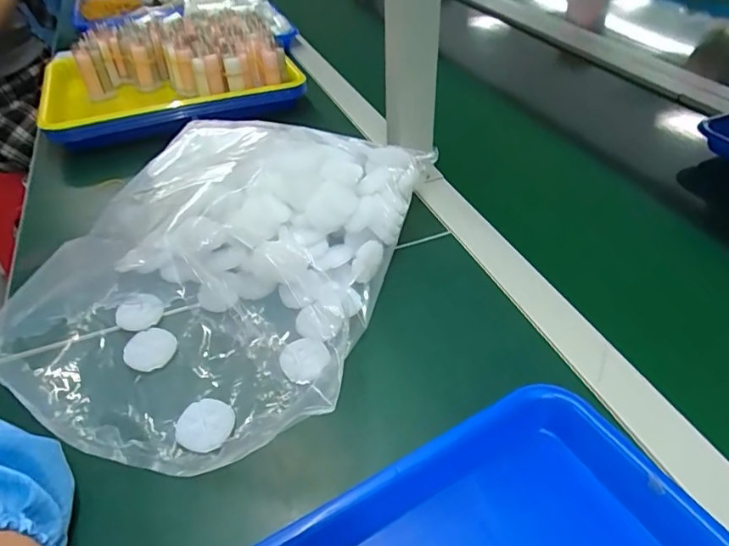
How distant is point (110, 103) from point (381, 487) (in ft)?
2.245

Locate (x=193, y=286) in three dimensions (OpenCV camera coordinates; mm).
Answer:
(-146, 11, 430)

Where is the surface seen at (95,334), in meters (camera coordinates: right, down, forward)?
(-0.213, 0.049, 0.399)

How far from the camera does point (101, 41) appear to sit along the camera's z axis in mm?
656

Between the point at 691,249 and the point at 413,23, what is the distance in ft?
1.602

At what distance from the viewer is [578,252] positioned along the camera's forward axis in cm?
68.4

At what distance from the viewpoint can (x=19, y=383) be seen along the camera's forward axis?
1.132 ft

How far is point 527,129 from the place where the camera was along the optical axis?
0.575m

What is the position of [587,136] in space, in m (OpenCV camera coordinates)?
(0.277, -0.169, 0.627)

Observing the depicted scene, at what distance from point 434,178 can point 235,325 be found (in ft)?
0.838

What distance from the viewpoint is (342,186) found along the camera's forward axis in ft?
1.434

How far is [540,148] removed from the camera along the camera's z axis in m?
0.596

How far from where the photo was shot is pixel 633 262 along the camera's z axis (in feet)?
2.272

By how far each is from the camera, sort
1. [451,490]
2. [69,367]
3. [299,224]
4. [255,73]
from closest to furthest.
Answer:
[451,490] → [69,367] → [299,224] → [255,73]

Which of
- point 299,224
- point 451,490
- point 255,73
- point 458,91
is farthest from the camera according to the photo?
point 255,73

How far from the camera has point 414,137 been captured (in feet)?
1.703

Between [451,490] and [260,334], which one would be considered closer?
[451,490]

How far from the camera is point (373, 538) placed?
0.896 ft

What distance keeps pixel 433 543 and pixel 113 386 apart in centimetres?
24.6

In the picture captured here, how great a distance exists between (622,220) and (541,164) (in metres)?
0.165

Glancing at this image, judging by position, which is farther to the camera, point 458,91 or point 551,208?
point 551,208

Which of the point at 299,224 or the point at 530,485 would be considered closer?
the point at 530,485

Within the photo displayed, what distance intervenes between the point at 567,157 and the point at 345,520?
51.8 cm
